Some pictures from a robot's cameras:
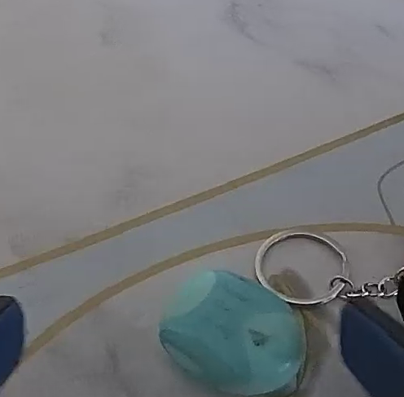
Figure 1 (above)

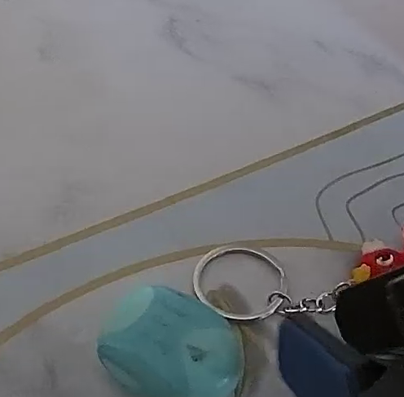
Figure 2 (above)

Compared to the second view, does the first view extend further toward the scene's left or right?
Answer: Left
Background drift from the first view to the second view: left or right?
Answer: Left
